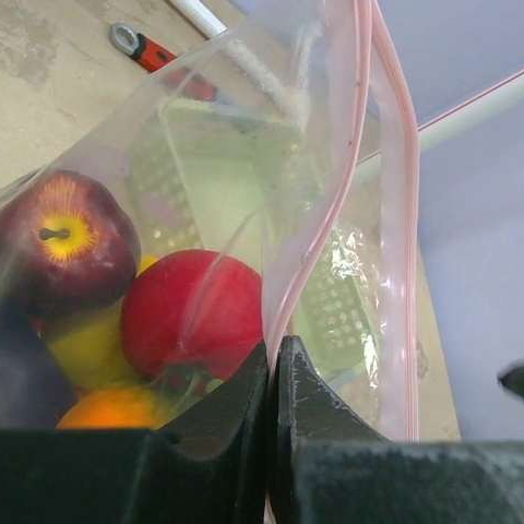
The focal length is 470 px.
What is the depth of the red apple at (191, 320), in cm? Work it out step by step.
True span ≈ 5.4 cm
Endpoints: (191, 250), (191, 365)
Span in the image = 365 - 250 = 115 px
Distance = focal length * true span / span in the image = 470 * 5.4 / 115 = 22.1 cm
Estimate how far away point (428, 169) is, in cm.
102.2
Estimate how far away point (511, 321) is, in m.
0.847
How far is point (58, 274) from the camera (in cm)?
20.2
